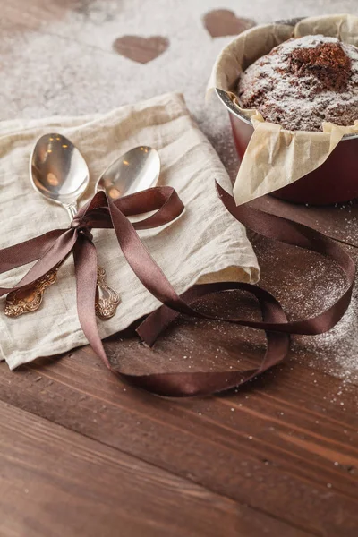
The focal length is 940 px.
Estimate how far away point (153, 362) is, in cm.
48.4
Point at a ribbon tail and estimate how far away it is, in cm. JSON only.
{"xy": [88, 293], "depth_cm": 49.9}
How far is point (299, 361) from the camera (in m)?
0.481
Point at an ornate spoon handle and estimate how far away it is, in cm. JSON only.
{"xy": [102, 287], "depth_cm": 51.3}
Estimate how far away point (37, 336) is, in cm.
49.6
